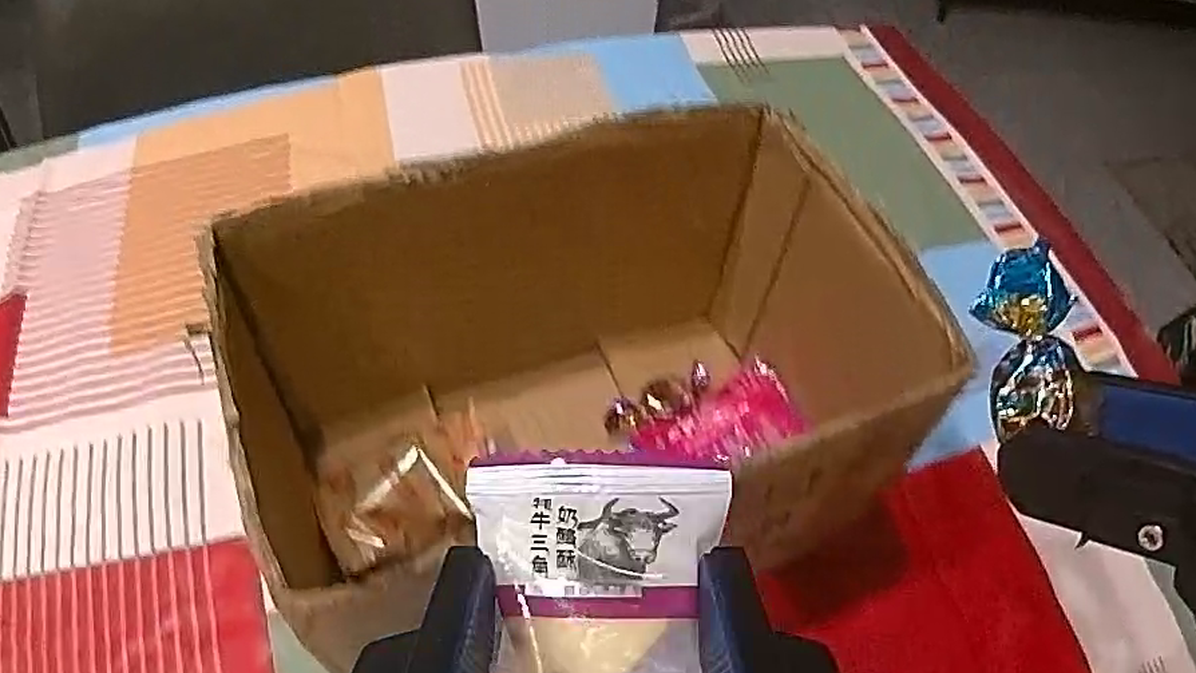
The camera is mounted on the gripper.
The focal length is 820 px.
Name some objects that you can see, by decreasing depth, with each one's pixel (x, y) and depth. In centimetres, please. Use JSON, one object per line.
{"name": "pink candy packet", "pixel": [752, 411], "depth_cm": 37.5}
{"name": "clear snack packet", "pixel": [404, 501], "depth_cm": 32.5}

